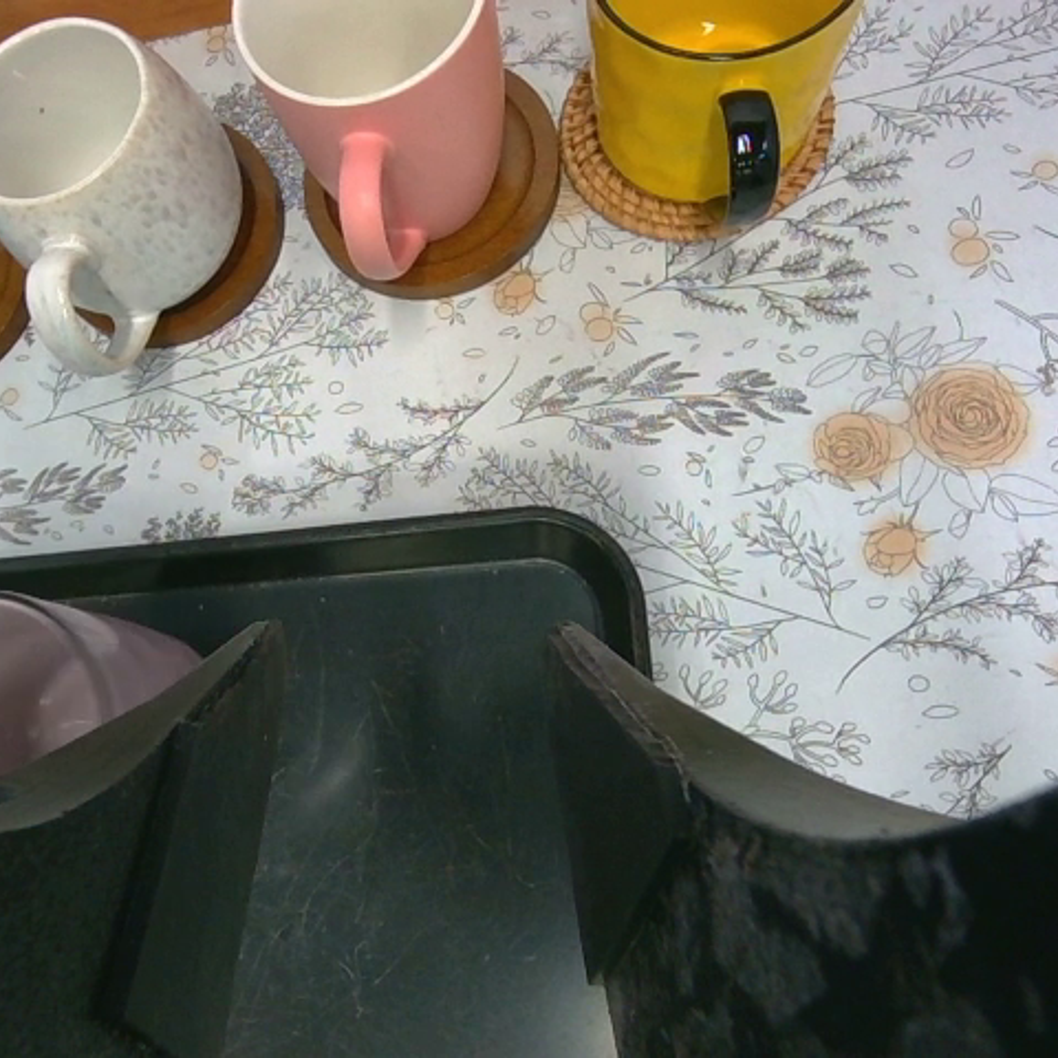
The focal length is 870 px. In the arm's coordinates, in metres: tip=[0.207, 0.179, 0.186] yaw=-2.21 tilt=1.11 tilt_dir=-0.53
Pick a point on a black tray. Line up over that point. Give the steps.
Black tray: at (413, 915)
Spot straight below the gripper: (524, 695)
Gap right in the picture: about -0.042 m
Gap up in the picture: about -0.077 m
Picture right, in the arm's axes = (cos(yaw), sin(yaw)) = (cos(-2.21), sin(-2.21)) = (-0.597, -0.803)
Picture up, in the arm's axes = (-sin(yaw), cos(yaw)) = (0.803, -0.597)
Move = gap right * picture right + gap up * picture up = -0.042 * (-0.597, -0.803) + (-0.077) * (0.803, -0.597) = (-0.037, 0.080) m
New position = tip + move = (0.207, 0.179) + (-0.037, 0.080) = (0.170, 0.259) m
Length of the move = sqrt((-0.037)^2 + 0.080^2) = 0.088 m
Lined up before the move (within 0.02 m)? 0.088 >= 0.02, so no
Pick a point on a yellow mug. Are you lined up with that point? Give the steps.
Yellow mug: at (710, 87)
Spot straight below the gripper: (524, 695)
Gap right in the picture: about 0.072 m
Gap up in the picture: about 0.181 m
Picture right, in the arm's axes = (cos(yaw), sin(yaw)) = (cos(-2.21), sin(-2.21)) = (-0.597, -0.803)
Picture up, in the arm's axes = (-sin(yaw), cos(yaw)) = (0.803, -0.597)
Move = gap right * picture right + gap up * picture up = 0.072 * (-0.597, -0.803) + 0.181 * (0.803, -0.597) = (0.102, -0.166) m
New position = tip + move = (0.207, 0.179) + (0.102, -0.166) = (0.309, 0.013) m
Length of the move = sqrt(0.102^2 + (-0.166)^2) = 0.195 m
Lined up (within 0.02 m)? 0.195 >= 0.02, so no
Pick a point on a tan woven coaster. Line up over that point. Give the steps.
Tan woven coaster: at (682, 221)
Spot straight below the gripper: (524, 695)
Gap right in the picture: about 0.068 m
Gap up in the picture: about 0.183 m
Picture right, in the arm's axes = (cos(yaw), sin(yaw)) = (cos(-2.21), sin(-2.21)) = (-0.597, -0.803)
Picture up, in the arm's axes = (-sin(yaw), cos(yaw)) = (0.803, -0.597)
Move = gap right * picture right + gap up * picture up = 0.068 * (-0.597, -0.803) + 0.183 * (0.803, -0.597) = (0.106, -0.164) m
New position = tip + move = (0.207, 0.179) + (0.106, -0.164) = (0.313, 0.015) m
Length of the move = sqrt(0.106^2 + (-0.164)^2) = 0.195 m
Lined up before the move (within 0.02 m)? 0.195 >= 0.02, so no
